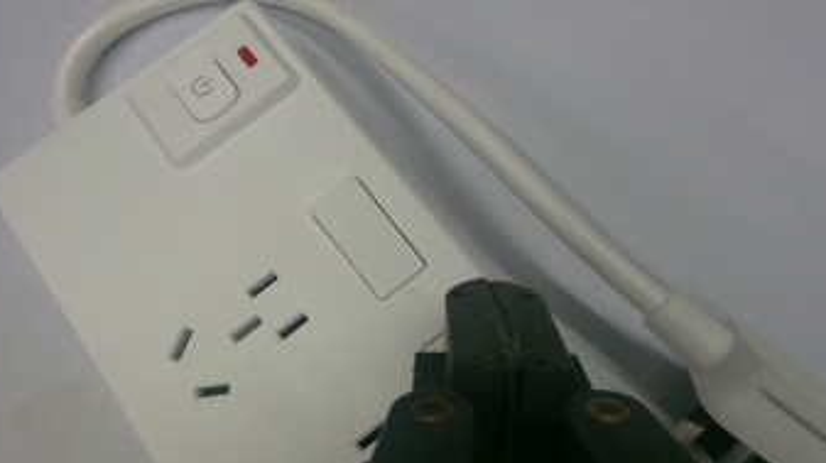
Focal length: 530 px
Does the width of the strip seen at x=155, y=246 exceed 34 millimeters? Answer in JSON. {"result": true}
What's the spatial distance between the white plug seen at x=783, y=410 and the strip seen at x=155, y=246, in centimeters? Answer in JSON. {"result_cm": 13.9}
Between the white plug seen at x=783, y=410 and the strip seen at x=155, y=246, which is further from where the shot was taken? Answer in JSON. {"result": "strip"}
